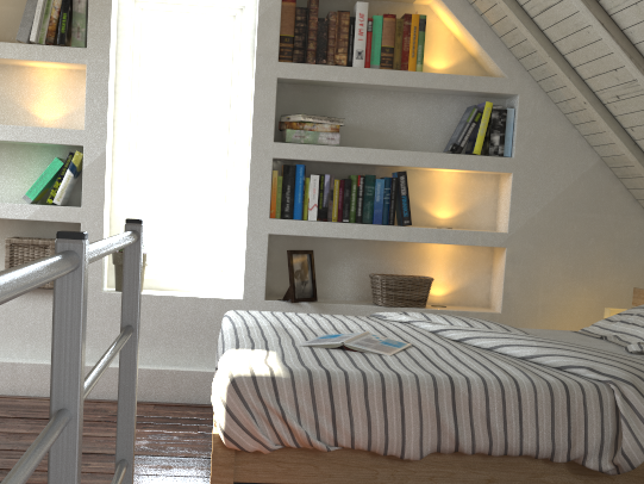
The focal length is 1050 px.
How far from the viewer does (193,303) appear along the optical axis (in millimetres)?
4470

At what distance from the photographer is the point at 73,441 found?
1131mm

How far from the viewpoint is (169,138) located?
4.79m

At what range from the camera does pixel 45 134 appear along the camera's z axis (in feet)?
14.4

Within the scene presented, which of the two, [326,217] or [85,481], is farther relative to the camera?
[326,217]

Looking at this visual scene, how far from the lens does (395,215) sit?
4737 millimetres

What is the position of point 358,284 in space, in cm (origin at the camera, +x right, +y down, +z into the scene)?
(17, 19, 474)

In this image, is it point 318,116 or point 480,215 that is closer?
point 318,116

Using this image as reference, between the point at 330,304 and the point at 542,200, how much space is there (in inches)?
40.3

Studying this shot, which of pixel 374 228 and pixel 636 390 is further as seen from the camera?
pixel 374 228

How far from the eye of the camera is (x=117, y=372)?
438 centimetres

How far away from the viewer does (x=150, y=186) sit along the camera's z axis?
15.7ft

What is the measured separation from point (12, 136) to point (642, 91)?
2.49 meters

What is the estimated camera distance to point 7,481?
83 cm

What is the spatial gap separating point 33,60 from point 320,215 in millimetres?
1351

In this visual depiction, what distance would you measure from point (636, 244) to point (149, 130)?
2226 millimetres

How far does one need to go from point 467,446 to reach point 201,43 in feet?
8.84

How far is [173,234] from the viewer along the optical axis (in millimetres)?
4811

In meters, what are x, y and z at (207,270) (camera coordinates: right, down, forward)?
(-0.52, 0.13, 4.77)

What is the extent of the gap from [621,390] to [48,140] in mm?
2677

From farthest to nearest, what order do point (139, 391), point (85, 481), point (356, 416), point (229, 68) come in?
1. point (229, 68)
2. point (139, 391)
3. point (85, 481)
4. point (356, 416)

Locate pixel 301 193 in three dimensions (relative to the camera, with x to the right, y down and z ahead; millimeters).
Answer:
(-88, -204, 4530)

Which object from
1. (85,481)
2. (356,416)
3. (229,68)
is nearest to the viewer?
(356,416)
